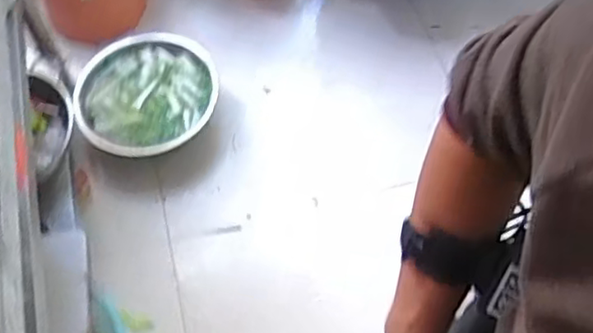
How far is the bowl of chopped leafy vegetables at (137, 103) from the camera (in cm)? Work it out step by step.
Edge pixels: (73, 96), (218, 96)
Physical size ≈ 37.1 cm
Size in the image = 218 − 73 = 145 px
Focal length ≈ 660 px
Distance from the camera = focal length × physical size ÷ size in the image = 660 × 37.1 ÷ 145 = 168.9 cm
